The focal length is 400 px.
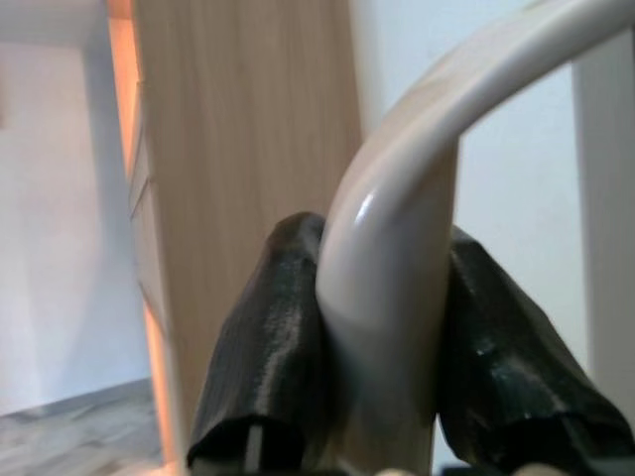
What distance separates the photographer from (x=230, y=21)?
2.404 ft

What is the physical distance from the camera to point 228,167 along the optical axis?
2.546 feet

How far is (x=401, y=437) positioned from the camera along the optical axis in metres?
0.067

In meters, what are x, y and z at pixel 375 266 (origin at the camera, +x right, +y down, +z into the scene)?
(0.008, 0.005, 0.056)

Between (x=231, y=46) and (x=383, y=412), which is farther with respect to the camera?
(x=231, y=46)

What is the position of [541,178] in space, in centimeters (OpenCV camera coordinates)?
(30.3, -7.3, 54.6)

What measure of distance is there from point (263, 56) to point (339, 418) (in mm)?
791

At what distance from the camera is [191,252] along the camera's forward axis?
2.488 feet

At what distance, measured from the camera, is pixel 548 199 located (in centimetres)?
54.4

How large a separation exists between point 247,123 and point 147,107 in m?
0.175

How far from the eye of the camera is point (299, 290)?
60mm

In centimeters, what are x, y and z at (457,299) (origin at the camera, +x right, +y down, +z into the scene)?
(2.2, 1.1, 6.3)

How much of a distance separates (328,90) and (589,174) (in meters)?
0.498

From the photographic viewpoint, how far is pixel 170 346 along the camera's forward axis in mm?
735

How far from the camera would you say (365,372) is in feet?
0.201

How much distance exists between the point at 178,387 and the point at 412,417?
761 mm

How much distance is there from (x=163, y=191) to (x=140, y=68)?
22.1 cm

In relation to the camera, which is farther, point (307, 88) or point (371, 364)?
point (307, 88)

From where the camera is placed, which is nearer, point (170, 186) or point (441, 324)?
point (441, 324)

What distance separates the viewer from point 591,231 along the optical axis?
506mm

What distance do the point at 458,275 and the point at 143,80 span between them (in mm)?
766
